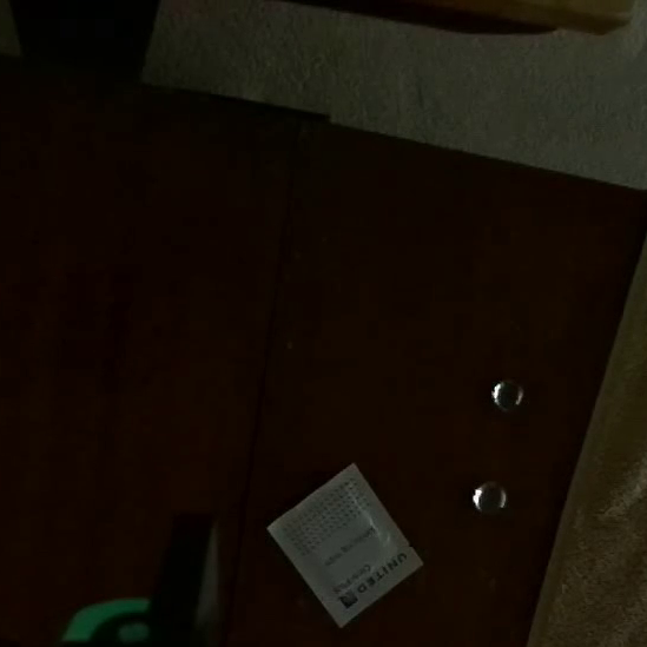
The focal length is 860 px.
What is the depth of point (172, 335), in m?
0.47
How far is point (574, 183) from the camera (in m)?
0.51
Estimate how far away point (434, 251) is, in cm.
49.6
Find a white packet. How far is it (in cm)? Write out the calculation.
Pixel: (345, 543)
Opposite edges: (302, 578), (390, 514)
Span in the image = √((390 − 302)² + (578 − 514)²) = 109 px
Actual span ≈ 6.5 cm
Depth = focal length × actual span ÷ span in the image = 860 × 6.5 ÷ 109 = 51.3 cm
